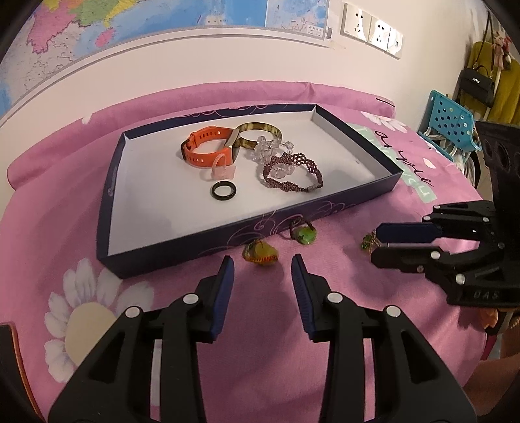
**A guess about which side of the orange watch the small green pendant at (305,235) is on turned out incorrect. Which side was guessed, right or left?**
left

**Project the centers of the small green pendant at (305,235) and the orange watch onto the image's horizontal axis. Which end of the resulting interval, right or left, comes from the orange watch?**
left

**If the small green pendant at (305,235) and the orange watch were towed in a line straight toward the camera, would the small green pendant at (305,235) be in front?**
yes

